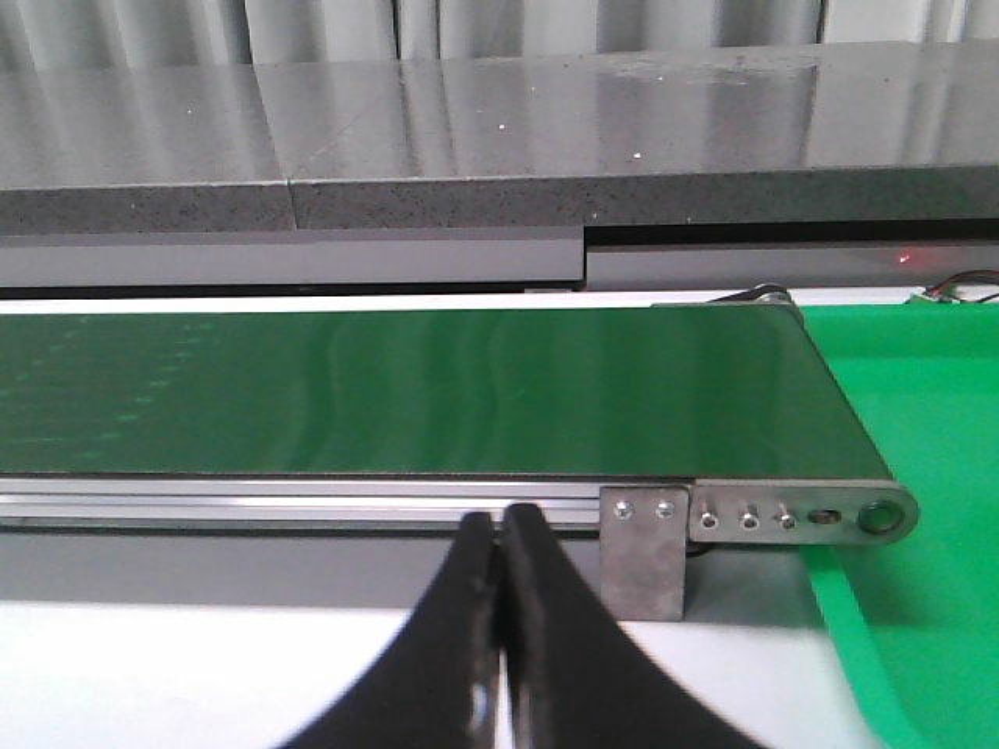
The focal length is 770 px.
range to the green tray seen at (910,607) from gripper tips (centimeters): 26.9
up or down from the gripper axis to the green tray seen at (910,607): down
